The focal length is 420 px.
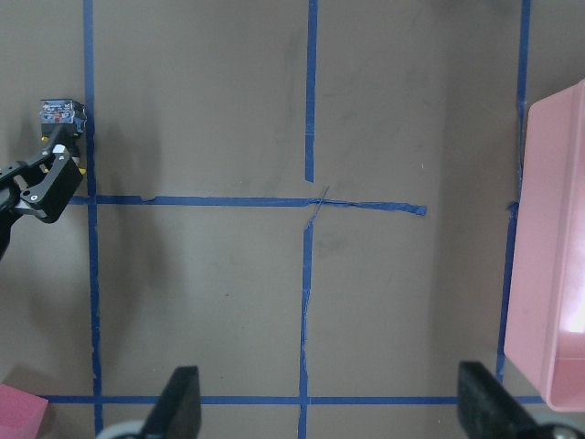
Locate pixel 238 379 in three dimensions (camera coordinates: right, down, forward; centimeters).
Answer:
(-6.6, 18.7, 50.2)

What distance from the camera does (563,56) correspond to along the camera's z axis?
1.544 feet

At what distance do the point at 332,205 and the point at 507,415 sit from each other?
378 mm

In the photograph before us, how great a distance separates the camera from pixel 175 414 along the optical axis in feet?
0.39

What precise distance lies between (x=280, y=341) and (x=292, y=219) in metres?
0.14

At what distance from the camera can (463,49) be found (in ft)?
1.53

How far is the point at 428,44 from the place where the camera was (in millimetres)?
465

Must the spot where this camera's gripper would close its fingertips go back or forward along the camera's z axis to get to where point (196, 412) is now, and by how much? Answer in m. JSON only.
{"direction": "back", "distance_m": 0.018}

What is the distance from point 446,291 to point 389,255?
8.0 cm

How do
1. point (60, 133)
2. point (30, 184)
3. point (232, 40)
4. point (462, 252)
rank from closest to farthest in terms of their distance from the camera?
point (30, 184) → point (60, 133) → point (232, 40) → point (462, 252)

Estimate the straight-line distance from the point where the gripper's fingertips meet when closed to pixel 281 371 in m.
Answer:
0.36

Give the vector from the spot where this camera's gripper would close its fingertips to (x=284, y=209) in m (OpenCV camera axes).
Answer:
(-0.022, -0.070, 0.321)

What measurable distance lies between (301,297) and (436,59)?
0.31 metres

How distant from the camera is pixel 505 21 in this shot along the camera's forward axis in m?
0.47

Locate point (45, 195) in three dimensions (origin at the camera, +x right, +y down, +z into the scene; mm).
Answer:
(-210, -22, 359)

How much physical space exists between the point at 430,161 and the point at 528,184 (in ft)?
0.36

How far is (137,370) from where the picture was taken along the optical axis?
0.50m

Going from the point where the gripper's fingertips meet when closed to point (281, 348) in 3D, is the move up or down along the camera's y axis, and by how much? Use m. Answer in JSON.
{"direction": "down", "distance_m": 0.093}

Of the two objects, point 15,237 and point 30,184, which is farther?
point 15,237

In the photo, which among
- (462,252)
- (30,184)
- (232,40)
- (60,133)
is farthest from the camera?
(462,252)

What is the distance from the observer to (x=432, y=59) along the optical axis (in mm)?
467

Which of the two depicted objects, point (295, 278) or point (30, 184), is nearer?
point (30, 184)

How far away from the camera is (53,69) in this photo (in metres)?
0.46

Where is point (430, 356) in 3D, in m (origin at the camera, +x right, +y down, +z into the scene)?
(0.163, 0.161, 0.505)

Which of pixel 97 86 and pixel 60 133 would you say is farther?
pixel 97 86

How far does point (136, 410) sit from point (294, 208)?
0.30 m

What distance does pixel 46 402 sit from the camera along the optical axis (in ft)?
1.62
